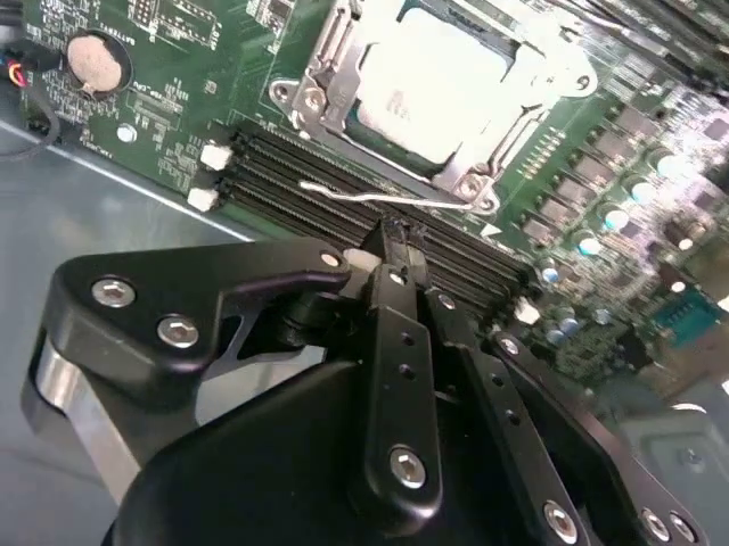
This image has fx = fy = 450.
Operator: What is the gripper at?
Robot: The black memory slots
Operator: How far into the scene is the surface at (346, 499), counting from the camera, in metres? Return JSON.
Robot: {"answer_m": 0.061}
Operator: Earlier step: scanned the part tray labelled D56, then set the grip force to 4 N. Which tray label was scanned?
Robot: D56
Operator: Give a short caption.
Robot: A black multi-fingered robotic hand reaches over a green circuit board.
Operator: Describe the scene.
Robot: A black robotic hand with jointed fingers and silver screws reaches over a green motherboard. The board has a processor in a metal socket frame, a row of long black slots with white end clips, and a round coin-like battery. A smooth grey surface lies beside the board.
